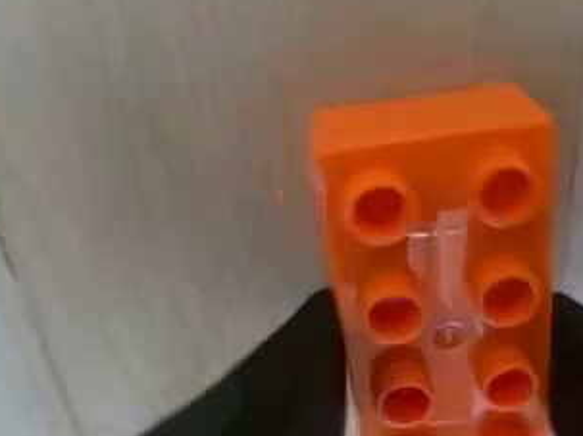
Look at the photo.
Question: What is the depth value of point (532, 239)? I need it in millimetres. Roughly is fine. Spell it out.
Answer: eighty millimetres

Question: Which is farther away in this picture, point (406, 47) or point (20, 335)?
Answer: point (20, 335)

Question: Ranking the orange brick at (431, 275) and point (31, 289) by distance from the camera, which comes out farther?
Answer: point (31, 289)

